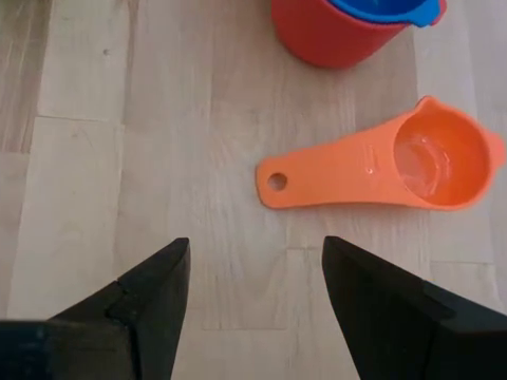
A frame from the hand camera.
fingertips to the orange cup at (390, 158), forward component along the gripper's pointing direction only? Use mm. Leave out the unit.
81
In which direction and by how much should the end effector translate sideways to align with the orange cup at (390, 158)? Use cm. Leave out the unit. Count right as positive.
7.9
